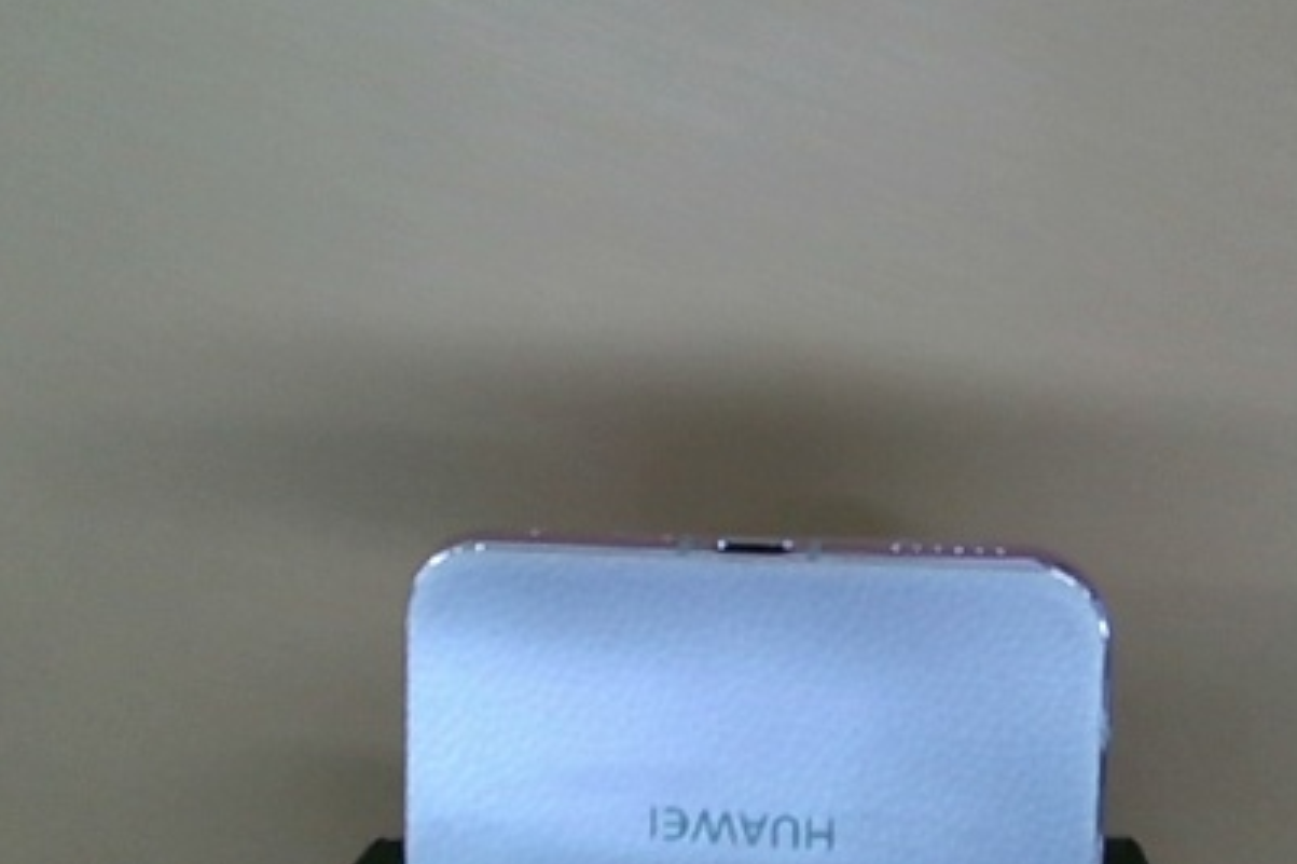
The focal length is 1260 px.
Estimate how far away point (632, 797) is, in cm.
12.8
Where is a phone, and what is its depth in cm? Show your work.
Position in the image: (752, 800)
Endpoints: (405, 854), (1098, 854)
Size in pixels = 1098 - 405 = 693 px
True size ≈ 7.1 cm
Distance = focal length × true size / size in pixels = 1260 × 7.1 / 693 = 12.9 cm
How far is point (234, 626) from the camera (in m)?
0.212
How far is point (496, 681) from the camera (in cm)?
12.8
